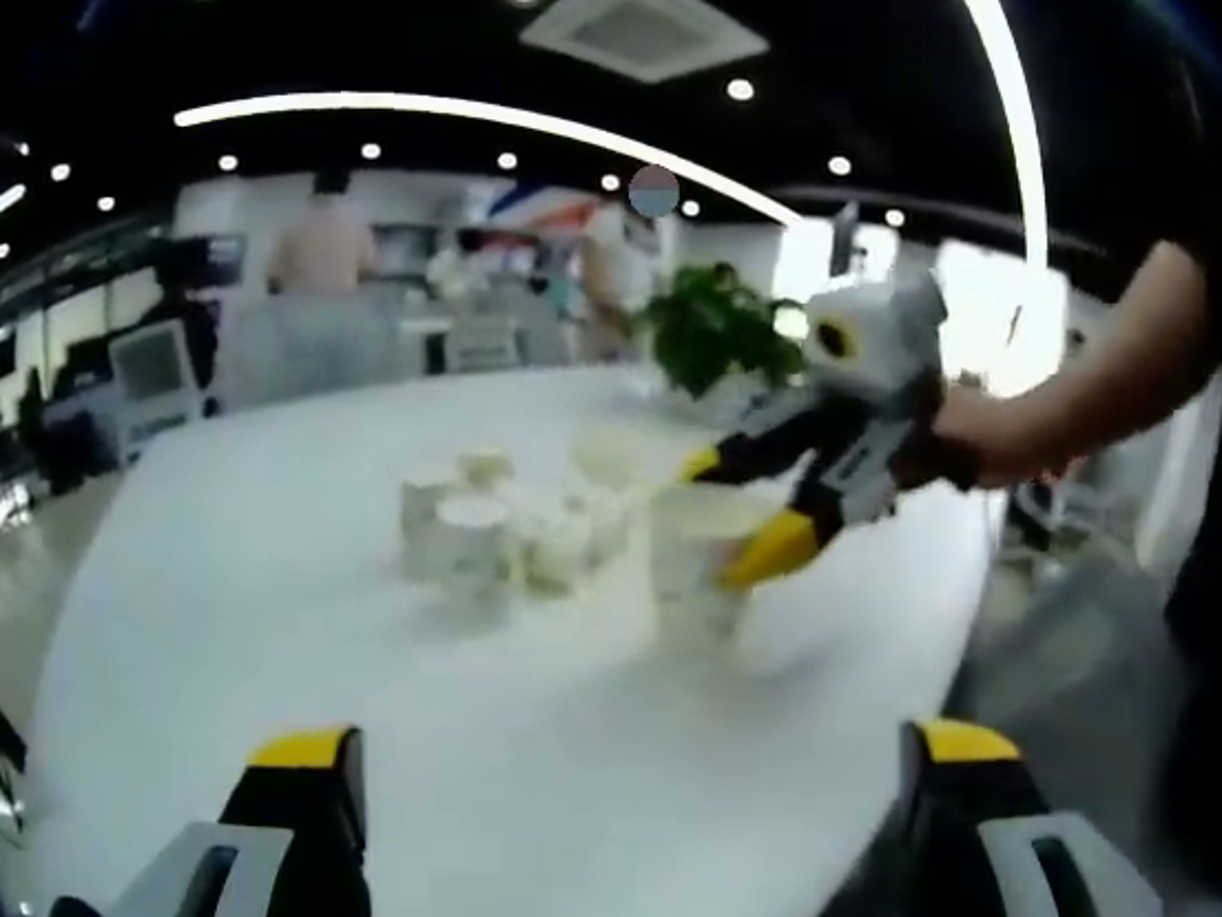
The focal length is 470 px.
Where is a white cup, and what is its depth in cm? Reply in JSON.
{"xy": [700, 526], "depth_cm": 23.3}
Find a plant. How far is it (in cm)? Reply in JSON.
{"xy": [711, 326], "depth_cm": 73.6}
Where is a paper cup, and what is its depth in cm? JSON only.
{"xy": [426, 488], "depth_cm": 32.9}
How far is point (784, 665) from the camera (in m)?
0.317
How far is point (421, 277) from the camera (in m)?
4.160
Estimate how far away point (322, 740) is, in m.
0.085
